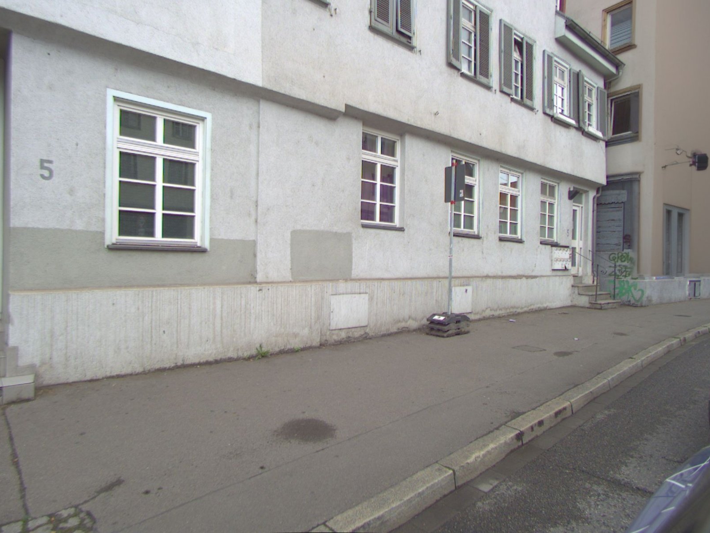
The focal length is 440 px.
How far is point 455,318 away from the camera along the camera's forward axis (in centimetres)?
783

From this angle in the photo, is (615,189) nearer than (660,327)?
No

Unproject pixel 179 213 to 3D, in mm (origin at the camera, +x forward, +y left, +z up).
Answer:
(5353, 2187, 638)

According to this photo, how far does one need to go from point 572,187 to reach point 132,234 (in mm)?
11996

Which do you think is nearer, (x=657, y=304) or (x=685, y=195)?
(x=657, y=304)

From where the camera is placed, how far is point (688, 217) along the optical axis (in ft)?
50.7

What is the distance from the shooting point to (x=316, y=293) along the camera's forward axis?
21.3 ft

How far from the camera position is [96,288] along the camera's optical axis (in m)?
4.50

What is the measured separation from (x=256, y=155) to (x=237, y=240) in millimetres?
1156

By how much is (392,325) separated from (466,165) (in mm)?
3975

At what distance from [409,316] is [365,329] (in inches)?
46.1

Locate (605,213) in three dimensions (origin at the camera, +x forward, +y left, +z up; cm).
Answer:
(1492, -812, 166)

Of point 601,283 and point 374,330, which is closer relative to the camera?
point 374,330

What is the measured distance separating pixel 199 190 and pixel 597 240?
12734 mm

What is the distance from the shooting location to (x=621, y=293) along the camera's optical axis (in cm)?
1439

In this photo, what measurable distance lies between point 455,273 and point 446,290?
596mm

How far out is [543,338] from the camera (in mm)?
7718

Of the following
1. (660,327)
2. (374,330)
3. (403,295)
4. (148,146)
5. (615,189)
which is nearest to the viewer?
(148,146)

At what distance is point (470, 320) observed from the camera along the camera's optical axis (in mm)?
8127

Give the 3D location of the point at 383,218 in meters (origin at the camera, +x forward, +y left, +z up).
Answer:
(8.28, -0.52, 0.86)

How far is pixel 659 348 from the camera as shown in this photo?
733 centimetres

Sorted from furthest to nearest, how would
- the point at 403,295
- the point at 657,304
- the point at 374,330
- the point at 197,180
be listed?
the point at 657,304
the point at 403,295
the point at 374,330
the point at 197,180

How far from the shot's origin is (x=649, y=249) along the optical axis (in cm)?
1382
